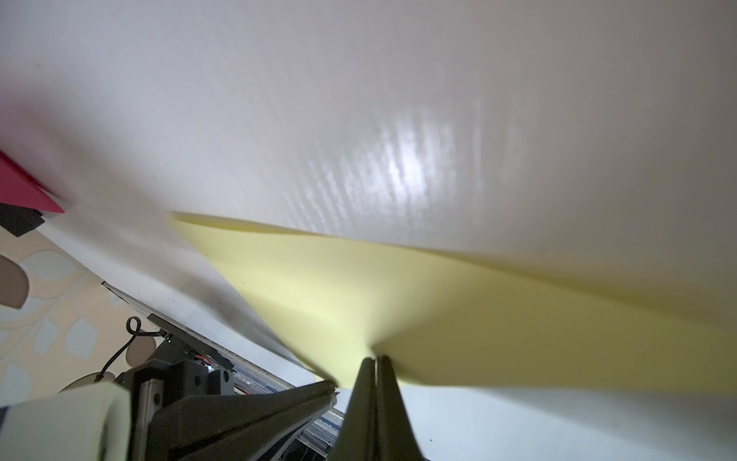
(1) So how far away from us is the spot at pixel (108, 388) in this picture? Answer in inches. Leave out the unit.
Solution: 5
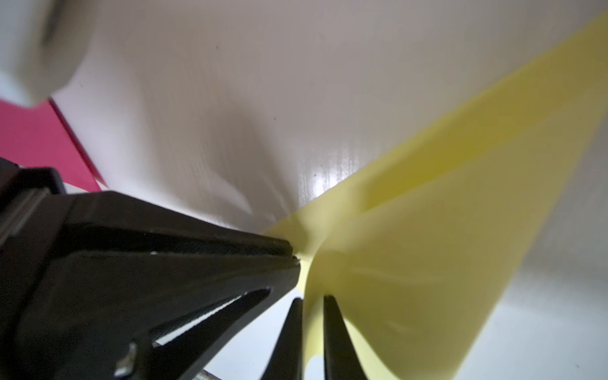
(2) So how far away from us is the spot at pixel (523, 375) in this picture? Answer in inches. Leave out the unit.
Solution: 4
